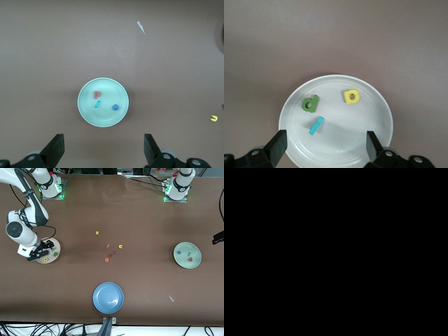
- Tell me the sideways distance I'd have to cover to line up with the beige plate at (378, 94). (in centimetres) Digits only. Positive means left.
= -7.9
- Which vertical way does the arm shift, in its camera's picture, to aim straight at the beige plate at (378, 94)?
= up
